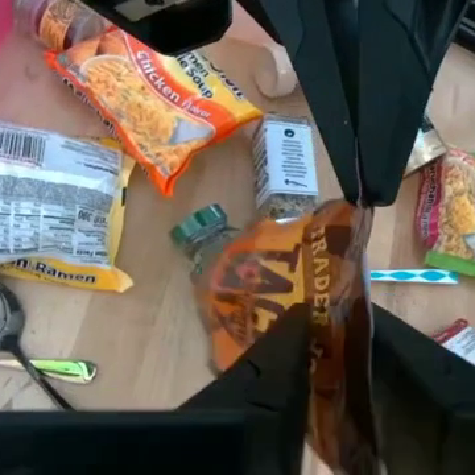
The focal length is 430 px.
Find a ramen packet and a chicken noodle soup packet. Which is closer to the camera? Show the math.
Ramen packet: at (170, 104), depth: about 32.5 cm
Chicken noodle soup packet: at (3, 191), depth: about 25.1 cm
Compare the depths: 25.1 < 32.5
Closer to the camera: chicken noodle soup packet
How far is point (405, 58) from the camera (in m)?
0.090
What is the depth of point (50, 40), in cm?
31.3
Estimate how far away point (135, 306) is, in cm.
30.7
